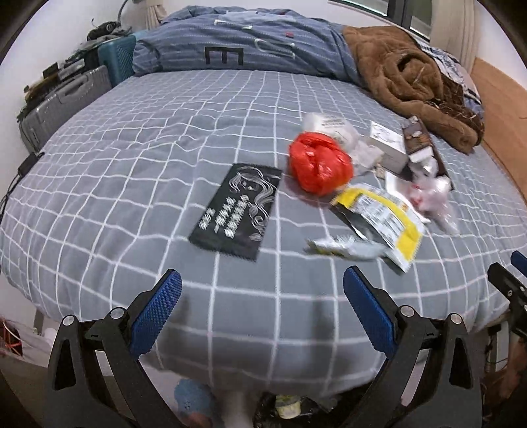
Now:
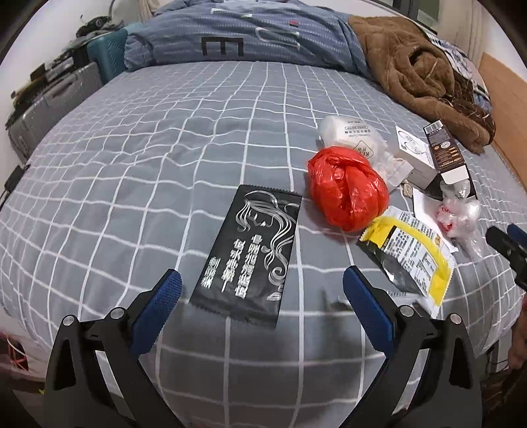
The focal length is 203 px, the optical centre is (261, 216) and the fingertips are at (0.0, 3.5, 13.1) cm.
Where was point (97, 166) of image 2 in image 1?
[114, 151]
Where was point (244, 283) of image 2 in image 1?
[233, 227]
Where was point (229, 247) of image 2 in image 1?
[222, 202]
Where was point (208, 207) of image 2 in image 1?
[207, 176]
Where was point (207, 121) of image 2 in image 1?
[209, 119]
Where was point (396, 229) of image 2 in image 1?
[363, 195]
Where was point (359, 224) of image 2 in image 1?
[326, 187]
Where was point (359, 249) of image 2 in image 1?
[330, 212]
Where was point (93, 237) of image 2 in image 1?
[110, 201]
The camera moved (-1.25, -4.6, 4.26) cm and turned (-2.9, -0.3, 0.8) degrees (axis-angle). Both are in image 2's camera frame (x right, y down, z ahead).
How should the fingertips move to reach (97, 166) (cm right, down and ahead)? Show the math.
Match in image 1: (114, 151)
Lens distortion: too large to triangulate
Depth by eye ≈ 20.7 cm
Right of the camera ≈ -22.8 cm
Down from the camera ≈ -7.0 cm
From the fingertips = (right, down, depth) - fingertips = (-22.8, -7.0, 20.7) - (0.0, 3.5, 13.1) = (-22.8, -10.5, 7.6) cm
Between the fingers? no
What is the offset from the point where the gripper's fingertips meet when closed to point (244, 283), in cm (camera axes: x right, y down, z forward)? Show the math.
Match in image 1: (233, 227)
Lens distortion: small
Without the rotation = (233, 227) rotated by (2.9, 0.3, -0.8) degrees = (234, 217)
Disparity in y = 217 - 283 = -66 px
Pixels from centre = 217 - 216 = 1 px
Depth = (focal length * move down - pixels from centre * move ahead) / disparity = (203 * (-4.6) - 1 * 4.26) / (-66) = (-933.8 - 4.26) / (-66) = -938.06 / (-66) = 14.2 cm
Right of the camera ≈ -1.3 cm
Down from the camera ≈ 4.9 cm
From the fingertips = (right, down, depth) - fingertips = (-1.3, 4.9, 14.2) - (0.0, 3.5, 13.1) = (-1.3, 1.4, 1.1) cm
Between the fingers? maybe
